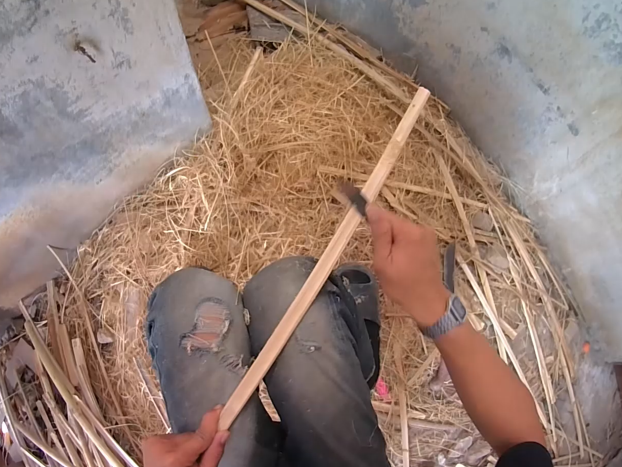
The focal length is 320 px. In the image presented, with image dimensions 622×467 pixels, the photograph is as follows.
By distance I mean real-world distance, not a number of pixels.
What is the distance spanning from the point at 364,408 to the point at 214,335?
0.210m

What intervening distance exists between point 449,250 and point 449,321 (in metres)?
0.544

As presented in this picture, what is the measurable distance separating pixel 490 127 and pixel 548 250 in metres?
0.475

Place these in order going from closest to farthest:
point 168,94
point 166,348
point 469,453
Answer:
point 166,348
point 168,94
point 469,453

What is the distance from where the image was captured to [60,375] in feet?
2.031

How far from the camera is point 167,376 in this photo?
0.304 m

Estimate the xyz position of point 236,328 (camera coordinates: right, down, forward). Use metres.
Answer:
(-0.080, 0.103, 0.326)

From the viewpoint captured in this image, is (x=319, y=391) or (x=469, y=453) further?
(x=469, y=453)

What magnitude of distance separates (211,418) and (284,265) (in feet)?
0.634

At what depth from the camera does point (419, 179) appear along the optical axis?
2.886 ft

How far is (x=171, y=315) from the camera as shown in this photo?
0.299 meters

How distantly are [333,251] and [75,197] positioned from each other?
2.221 feet

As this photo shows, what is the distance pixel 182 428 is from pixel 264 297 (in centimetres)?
19.4

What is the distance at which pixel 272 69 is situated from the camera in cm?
87.0

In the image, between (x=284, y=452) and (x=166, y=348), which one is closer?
(x=166, y=348)

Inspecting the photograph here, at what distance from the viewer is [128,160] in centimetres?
68.3

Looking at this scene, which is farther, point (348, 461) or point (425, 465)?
point (425, 465)

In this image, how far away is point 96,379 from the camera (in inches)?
27.06

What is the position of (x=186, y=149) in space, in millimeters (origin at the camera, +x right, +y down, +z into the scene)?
(-335, -233, 795)

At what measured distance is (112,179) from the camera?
68.5 centimetres

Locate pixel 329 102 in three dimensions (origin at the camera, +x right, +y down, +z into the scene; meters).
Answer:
(0.058, -0.383, 0.873)

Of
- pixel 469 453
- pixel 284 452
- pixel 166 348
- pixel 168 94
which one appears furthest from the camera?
pixel 469 453

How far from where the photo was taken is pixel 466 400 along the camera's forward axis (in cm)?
31.3
